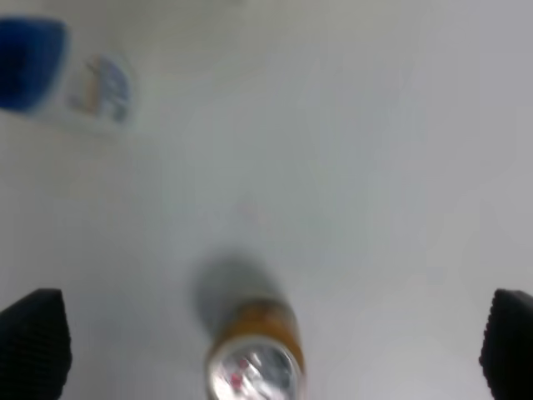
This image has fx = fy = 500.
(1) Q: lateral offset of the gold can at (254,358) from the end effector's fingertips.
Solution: Left by 1.0 centimetres
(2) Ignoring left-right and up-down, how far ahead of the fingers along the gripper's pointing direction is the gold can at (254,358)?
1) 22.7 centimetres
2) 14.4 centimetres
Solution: 2
